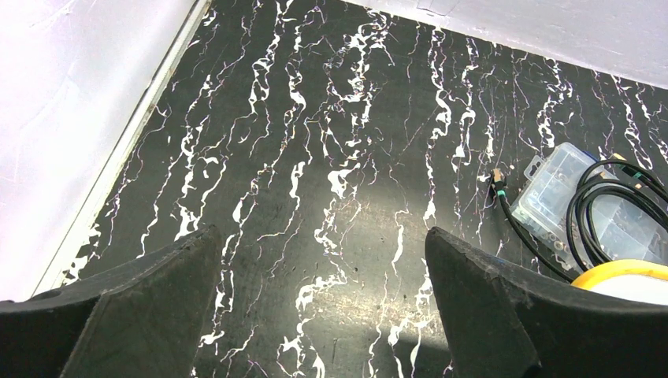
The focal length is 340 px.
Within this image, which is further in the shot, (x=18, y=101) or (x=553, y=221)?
(x=553, y=221)

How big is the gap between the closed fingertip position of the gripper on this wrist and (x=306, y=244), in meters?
0.254

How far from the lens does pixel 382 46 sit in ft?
1.819

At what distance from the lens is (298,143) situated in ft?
1.491

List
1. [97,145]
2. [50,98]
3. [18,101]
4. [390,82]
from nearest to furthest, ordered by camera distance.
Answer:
1. [18,101]
2. [50,98]
3. [97,145]
4. [390,82]

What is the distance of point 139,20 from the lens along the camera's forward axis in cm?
45.1

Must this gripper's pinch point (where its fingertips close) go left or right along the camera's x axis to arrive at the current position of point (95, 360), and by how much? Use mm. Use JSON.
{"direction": "left", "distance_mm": 45}

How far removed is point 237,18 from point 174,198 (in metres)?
0.314

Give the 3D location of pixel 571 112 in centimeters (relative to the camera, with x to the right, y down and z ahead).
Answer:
(40.2, -13.2, 55.5)

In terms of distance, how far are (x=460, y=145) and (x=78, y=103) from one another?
19.15 inches

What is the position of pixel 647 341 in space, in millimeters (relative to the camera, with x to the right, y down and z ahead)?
(46, 22, 49)

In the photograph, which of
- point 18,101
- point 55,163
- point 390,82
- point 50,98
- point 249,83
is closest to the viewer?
point 18,101

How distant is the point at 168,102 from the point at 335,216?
0.886 feet

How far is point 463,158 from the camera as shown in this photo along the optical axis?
48.3cm

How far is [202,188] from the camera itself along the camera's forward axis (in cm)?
40.9

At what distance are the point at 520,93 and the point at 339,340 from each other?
0.484 meters

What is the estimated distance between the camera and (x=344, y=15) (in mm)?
572

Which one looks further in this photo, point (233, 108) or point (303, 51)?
point (303, 51)

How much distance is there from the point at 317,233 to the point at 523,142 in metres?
0.349

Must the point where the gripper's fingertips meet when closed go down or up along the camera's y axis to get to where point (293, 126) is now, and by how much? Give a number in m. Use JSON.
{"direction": "up", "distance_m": 0.108}

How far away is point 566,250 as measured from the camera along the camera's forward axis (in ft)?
1.374

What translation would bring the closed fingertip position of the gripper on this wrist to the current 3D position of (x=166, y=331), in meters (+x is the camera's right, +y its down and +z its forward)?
(-0.045, 0.023, -0.051)

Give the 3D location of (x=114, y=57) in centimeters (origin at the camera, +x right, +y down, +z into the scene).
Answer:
(-26.4, -16.8, 41.7)

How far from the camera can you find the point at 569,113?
554 mm

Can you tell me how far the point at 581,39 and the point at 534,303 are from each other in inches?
27.70

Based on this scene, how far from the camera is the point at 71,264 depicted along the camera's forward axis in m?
0.354
